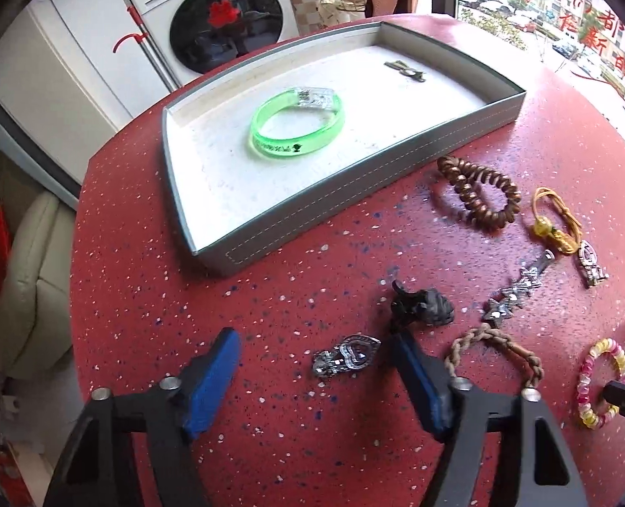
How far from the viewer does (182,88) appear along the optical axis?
0.30 meters

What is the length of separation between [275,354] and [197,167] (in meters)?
0.16

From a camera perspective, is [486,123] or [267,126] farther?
[267,126]

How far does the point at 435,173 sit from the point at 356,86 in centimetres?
12.0

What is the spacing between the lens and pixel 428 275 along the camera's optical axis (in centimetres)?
12.8

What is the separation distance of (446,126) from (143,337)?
24.1 cm

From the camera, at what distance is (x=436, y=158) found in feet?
0.51

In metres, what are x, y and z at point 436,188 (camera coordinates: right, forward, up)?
(0.079, 0.148, 0.042)

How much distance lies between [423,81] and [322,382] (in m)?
0.26

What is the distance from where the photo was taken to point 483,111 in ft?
0.43

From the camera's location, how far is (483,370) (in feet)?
0.33

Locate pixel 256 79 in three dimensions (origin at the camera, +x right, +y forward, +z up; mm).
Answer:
(-62, 234, 193)

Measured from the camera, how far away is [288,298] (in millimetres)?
138

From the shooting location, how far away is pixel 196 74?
0.84 metres

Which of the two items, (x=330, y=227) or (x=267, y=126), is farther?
(x=267, y=126)

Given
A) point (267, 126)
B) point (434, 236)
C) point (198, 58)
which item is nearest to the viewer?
point (434, 236)

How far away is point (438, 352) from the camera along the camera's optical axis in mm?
111
